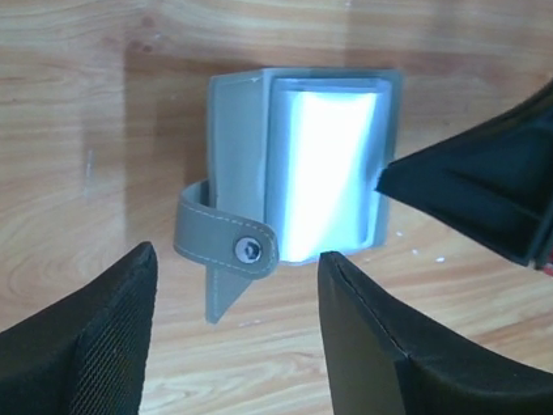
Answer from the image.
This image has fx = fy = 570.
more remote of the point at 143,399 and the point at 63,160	the point at 143,399
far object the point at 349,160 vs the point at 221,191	the point at 349,160
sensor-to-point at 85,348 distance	3.2 inches
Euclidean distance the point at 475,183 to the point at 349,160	2.6 inches
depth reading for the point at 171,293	11.6 inches
